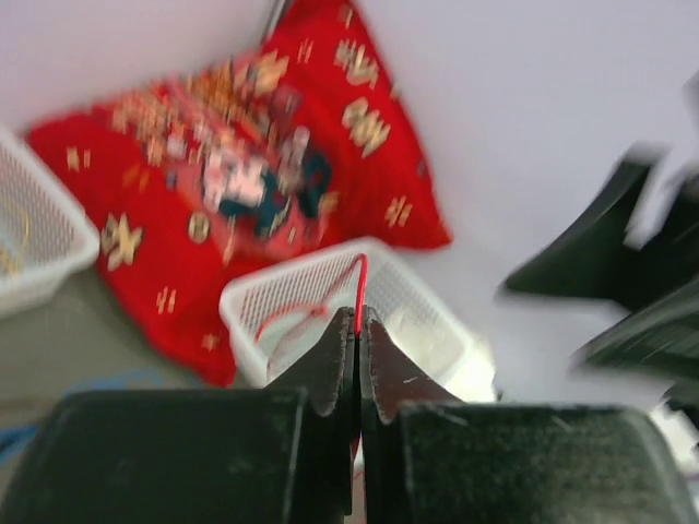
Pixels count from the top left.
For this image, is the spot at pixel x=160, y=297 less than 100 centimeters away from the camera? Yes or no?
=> yes
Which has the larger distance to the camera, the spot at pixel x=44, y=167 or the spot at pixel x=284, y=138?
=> the spot at pixel x=284, y=138
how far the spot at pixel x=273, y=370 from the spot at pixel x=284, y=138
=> 35.9 centimeters
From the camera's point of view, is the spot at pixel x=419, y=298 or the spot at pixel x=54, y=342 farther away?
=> the spot at pixel x=419, y=298
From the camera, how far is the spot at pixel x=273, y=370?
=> 59.5 centimeters
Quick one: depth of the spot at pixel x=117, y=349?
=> 52.0 centimeters
